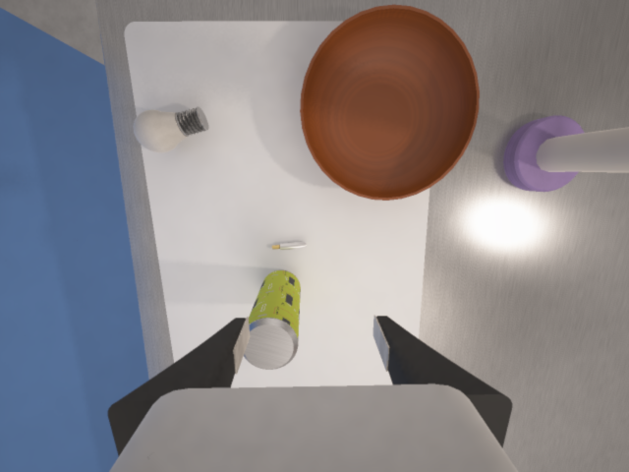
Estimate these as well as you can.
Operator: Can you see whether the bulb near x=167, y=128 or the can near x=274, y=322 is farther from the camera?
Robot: The bulb.
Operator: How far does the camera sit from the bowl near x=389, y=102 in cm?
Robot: Approximately 31.9 centimeters.
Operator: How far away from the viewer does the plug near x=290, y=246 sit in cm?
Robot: Approximately 34.8 centimeters.
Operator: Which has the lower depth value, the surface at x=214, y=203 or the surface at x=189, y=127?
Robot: The surface at x=189, y=127.
